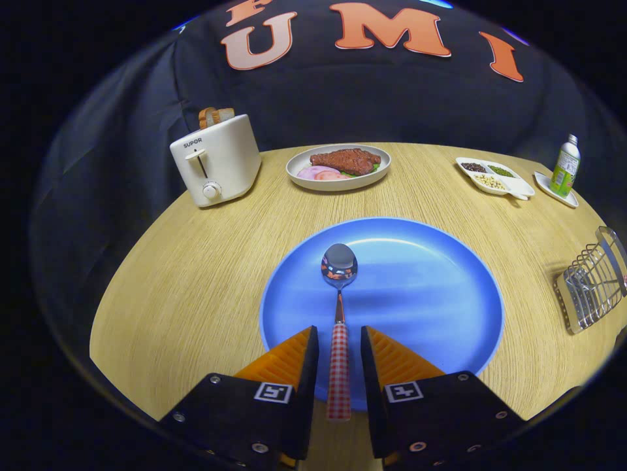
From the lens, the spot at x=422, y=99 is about 460 mm away.
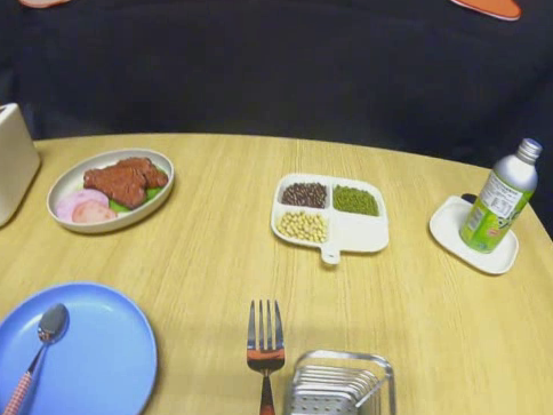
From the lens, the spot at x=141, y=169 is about 559 mm away.
